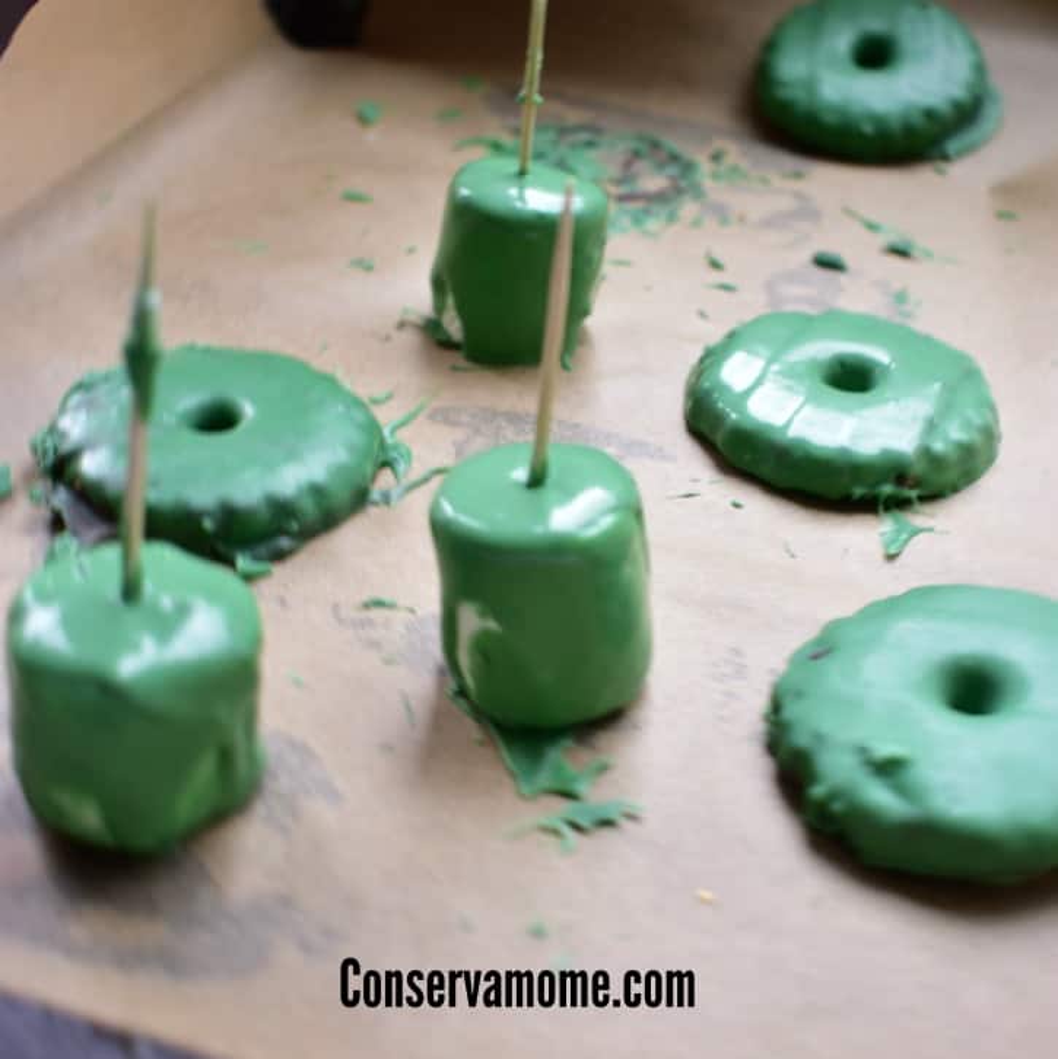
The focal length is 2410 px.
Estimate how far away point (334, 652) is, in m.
0.37
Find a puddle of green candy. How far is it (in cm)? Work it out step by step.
Location: (552, 778)
Opposite edges: (451, 687), (613, 826)
Apparent size = √((613 - 451)² + (826 - 687)²) = 213 px
Real size ≈ 3.1 cm
Depth = focal length · real size / apparent size = 2410 · 3.1 / 213 = 35.1 cm
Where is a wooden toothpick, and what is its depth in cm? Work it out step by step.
Location: (139, 413)
Opposite edges: (130, 600), (151, 206)
Apparent size = √((151 - 130)² + (600 - 206)²) = 395 px
Real size ≈ 4.9 cm
Depth = focal length · real size / apparent size = 2410 · 4.9 / 395 = 29.9 cm
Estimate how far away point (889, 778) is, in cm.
33.8
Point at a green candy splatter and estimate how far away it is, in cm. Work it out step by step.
Location: (581, 820)
Opposite edges: (515, 833), (639, 808)
Apparent size = √((639 - 515)² + (833 - 808)²) = 126 px
Real size ≈ 1.8 cm
Depth = focal length · real size / apparent size = 2410 · 1.8 / 126 = 34.4 cm
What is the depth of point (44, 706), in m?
0.32
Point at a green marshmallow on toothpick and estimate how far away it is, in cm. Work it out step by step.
Location: (545, 565)
Opposite edges: (545, 727), (571, 188)
Apparent size = √((571 - 545)² + (727 - 188)²) = 540 px
Real size ≈ 7.7 cm
Depth = focal length · real size / apparent size = 2410 · 7.7 / 540 = 34.4 cm
